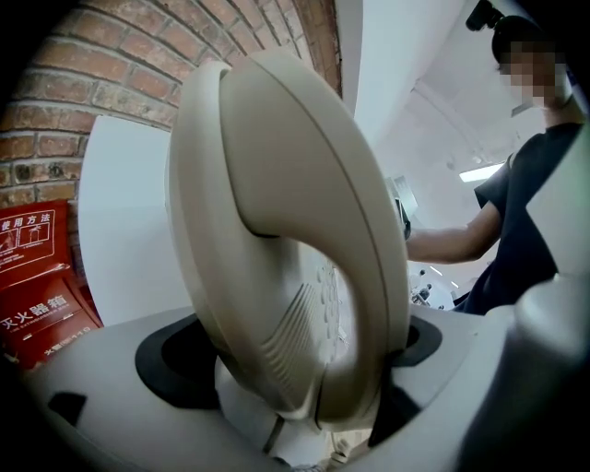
lens-to-surface at column 413, row 210 distance (m)	0.17
handset (x, y)	column 304, row 183
